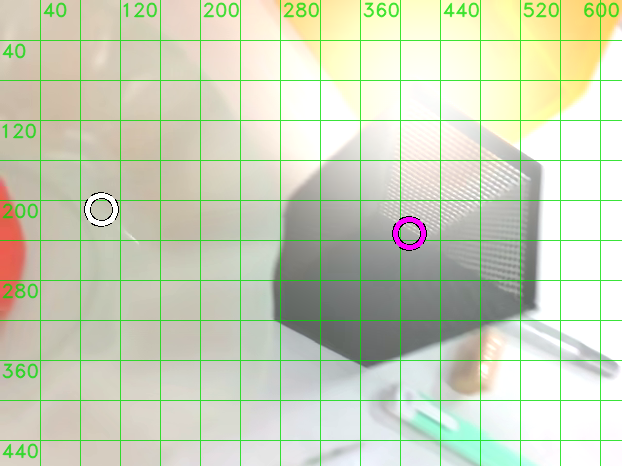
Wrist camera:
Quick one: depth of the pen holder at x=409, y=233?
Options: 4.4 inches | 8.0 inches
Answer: 8.0 inches
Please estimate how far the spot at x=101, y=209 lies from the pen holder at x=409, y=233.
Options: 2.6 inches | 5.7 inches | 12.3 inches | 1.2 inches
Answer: 5.7 inches
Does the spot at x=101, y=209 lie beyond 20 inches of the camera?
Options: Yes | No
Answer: No
